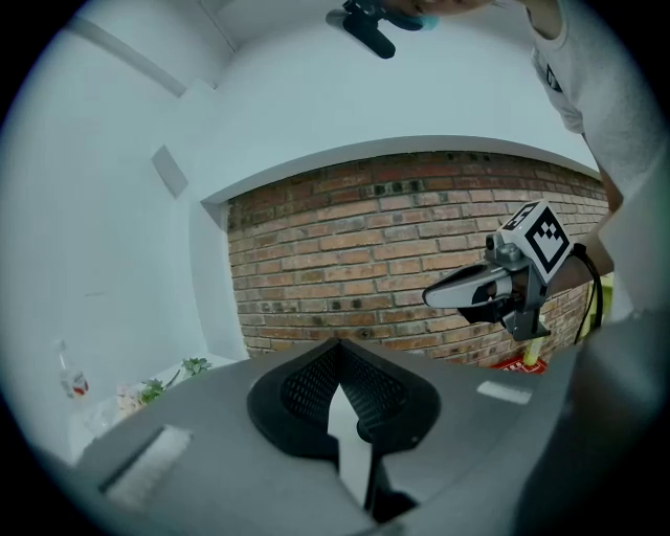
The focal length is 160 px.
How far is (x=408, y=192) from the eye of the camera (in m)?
0.515

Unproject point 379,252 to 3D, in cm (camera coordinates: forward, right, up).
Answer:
(54.4, 14.9, 4.2)

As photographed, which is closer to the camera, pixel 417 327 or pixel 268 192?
pixel 417 327

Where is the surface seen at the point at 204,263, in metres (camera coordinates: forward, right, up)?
(0.552, -0.556, 0.006)

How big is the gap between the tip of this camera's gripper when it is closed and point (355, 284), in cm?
45.7

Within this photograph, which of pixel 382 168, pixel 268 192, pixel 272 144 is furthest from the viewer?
pixel 268 192

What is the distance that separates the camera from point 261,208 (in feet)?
2.077

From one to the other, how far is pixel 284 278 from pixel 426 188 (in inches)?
25.40

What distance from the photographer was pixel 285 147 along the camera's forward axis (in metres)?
0.447

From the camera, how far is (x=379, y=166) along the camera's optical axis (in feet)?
1.739

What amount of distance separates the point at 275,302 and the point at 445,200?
772 mm

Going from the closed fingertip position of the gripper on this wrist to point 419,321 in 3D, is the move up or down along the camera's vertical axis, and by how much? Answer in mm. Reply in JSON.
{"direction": "down", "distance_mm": 156}

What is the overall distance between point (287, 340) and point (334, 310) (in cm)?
25.9

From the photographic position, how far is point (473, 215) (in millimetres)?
468

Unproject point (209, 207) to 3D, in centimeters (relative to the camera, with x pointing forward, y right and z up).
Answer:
(58.6, -58.1, 26.0)

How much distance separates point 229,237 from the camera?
2.202 ft

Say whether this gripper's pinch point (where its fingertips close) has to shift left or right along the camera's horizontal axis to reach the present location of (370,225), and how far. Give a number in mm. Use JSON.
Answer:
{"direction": "right", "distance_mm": 109}

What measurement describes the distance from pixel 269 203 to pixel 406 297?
66.4cm

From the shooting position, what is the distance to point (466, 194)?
0.470m

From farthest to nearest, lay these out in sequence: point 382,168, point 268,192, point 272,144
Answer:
point 268,192, point 382,168, point 272,144

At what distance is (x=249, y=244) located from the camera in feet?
2.126

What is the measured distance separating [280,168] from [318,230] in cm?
26.5

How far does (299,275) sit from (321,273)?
0.295 feet

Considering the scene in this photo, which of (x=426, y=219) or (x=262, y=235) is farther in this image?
(x=262, y=235)

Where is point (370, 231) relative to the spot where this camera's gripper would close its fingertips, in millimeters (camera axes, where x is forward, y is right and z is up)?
(439, 109, 170)

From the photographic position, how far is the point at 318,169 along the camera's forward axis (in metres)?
0.577

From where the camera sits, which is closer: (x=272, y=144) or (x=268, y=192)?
(x=272, y=144)
